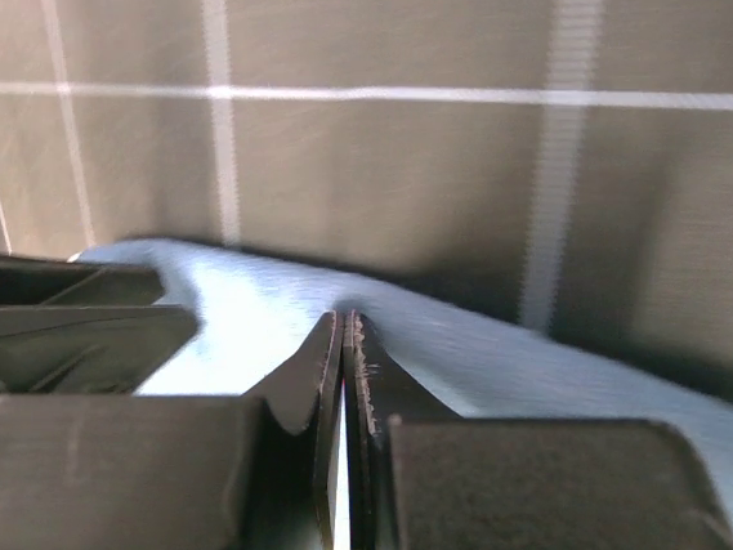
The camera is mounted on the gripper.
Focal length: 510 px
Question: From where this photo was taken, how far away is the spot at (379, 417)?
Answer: 0.075 m

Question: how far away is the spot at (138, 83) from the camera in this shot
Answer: 0.186 m

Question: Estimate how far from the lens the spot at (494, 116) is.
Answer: 0.116 m

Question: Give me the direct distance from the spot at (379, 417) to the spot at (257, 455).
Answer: 0.041 m

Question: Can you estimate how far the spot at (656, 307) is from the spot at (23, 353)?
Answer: 0.165 m

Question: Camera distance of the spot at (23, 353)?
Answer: 0.141 m

